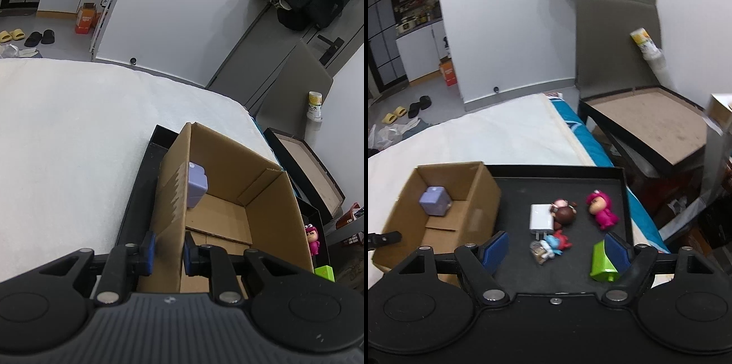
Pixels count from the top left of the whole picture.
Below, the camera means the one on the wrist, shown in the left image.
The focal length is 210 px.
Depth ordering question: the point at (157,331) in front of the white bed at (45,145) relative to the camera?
Yes.

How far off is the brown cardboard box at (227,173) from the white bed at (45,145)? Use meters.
0.233 meters.

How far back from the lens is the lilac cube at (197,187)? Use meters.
0.222 meters.

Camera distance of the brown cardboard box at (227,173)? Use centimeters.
26.1 centimeters.

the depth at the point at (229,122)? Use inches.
18.8 inches.

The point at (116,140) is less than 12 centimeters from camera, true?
No.

